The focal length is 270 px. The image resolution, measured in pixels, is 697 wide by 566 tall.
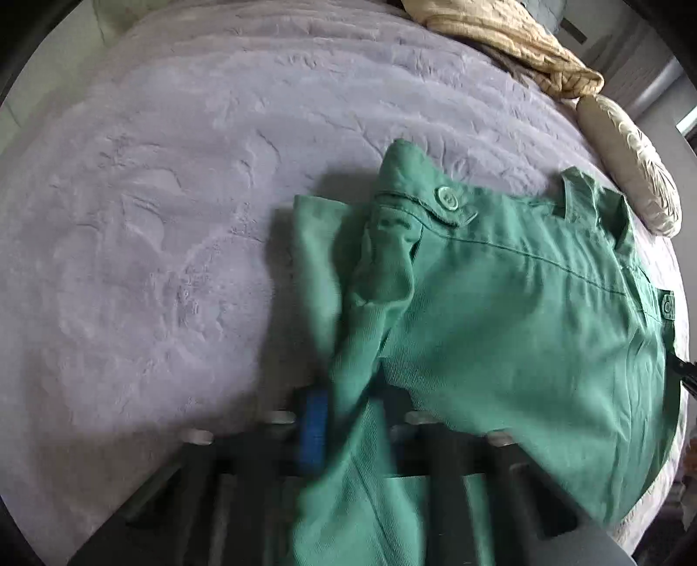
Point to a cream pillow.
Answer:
(631, 152)

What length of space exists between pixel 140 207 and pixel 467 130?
0.263 meters

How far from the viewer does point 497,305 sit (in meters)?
0.135

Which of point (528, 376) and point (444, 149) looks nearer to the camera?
point (528, 376)

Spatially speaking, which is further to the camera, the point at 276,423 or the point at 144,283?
the point at 144,283

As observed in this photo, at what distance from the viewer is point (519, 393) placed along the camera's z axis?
12.3 centimetres

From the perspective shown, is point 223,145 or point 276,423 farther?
point 223,145

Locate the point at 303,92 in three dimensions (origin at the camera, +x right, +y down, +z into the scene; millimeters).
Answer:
(-37, -164, 171)

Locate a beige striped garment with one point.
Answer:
(514,38)

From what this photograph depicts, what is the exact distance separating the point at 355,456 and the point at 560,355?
0.139 meters

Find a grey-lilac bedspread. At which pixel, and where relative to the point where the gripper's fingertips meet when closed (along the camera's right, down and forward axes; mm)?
(174, 209), offset (-110, -89, 7)

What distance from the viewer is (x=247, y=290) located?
0.440 ft

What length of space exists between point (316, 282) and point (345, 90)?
17.6 centimetres

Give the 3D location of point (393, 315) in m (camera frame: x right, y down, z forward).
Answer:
(0.019, 0.009, 0.117)

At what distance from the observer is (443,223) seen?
0.141 metres

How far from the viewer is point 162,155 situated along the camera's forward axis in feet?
0.468

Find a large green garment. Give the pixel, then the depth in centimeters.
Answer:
[514, 313], 13.4 centimeters

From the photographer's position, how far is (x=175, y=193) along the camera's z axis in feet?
0.460

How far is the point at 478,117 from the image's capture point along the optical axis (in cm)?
20.5

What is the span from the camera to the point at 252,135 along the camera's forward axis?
0.490 ft

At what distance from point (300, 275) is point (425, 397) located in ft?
0.266
